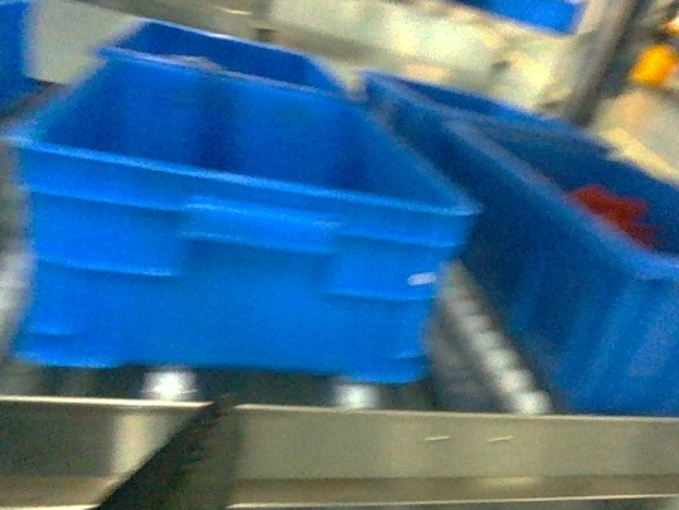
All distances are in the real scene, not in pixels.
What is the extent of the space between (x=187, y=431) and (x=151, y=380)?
40.0 cm

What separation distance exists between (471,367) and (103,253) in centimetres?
35.3

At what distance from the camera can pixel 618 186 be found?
898 millimetres

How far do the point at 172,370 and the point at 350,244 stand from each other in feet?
0.576

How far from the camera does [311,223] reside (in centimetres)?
41.5

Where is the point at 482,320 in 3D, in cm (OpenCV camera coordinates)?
(16.5, 7.6, 67.3)

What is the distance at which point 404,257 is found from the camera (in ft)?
1.506

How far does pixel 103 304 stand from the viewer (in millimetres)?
440

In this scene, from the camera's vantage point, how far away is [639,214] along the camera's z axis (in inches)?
33.10

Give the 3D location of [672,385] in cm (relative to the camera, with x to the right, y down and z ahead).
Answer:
(32.1, 12.6, 54.5)

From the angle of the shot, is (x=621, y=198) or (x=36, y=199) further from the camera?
(x=621, y=198)

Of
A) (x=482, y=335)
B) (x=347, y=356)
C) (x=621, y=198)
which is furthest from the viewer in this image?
(x=621, y=198)

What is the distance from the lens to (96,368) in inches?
18.18

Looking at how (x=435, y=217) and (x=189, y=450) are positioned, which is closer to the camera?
(x=189, y=450)

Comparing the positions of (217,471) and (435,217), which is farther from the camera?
(435,217)

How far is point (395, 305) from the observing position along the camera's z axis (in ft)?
1.580

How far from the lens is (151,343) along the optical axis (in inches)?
18.27

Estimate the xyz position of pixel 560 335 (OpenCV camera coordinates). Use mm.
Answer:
(213, 78, 556)

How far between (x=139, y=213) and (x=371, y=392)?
0.244 m

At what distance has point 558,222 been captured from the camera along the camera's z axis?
1.845ft

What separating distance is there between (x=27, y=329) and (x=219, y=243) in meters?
0.158

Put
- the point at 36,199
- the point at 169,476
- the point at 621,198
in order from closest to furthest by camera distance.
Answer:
the point at 169,476 → the point at 36,199 → the point at 621,198

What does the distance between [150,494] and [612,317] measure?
482mm
